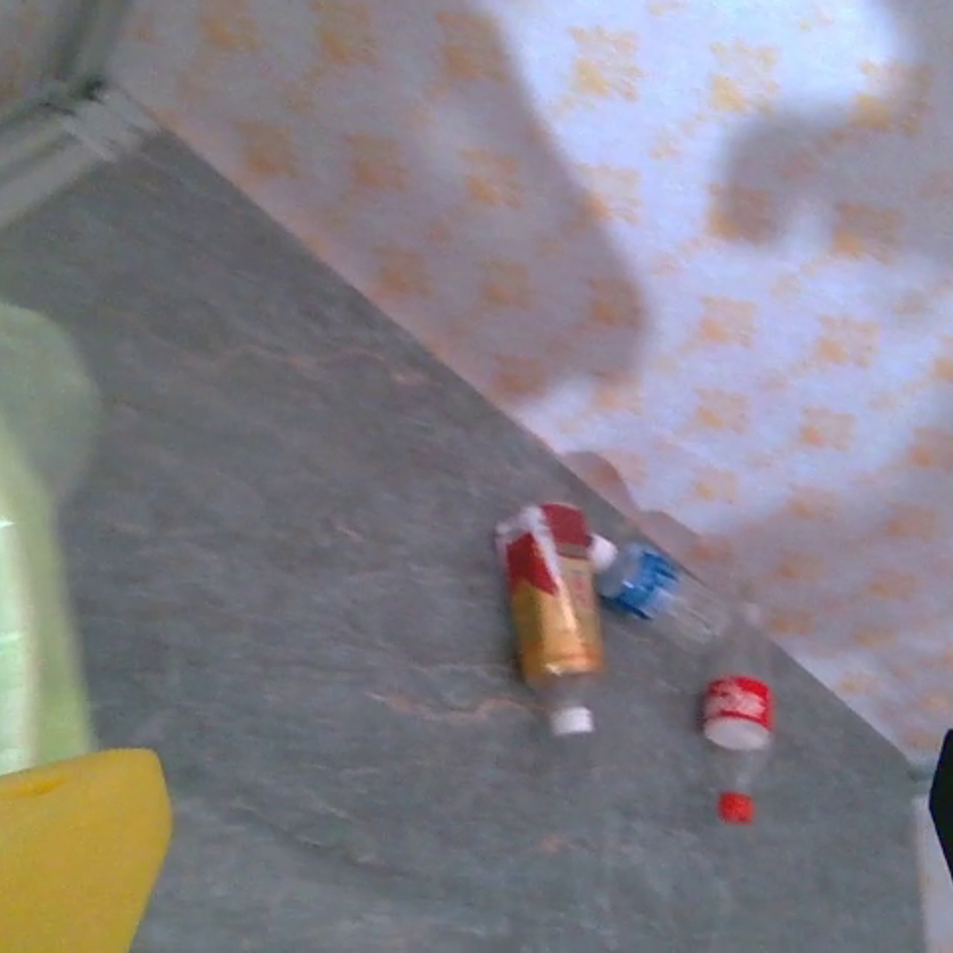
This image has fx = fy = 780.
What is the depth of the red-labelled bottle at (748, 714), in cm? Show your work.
Actual span ≈ 6.4 cm
Edge pixels: (703, 714), (773, 714)
Span in the image = 773 - 703 = 70 px
Distance = focal length * actual span / span in the image = 780 * 6.4 / 70 = 71.3 cm
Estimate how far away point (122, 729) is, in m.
0.428
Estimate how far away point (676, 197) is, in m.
0.582
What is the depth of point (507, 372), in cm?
73.6
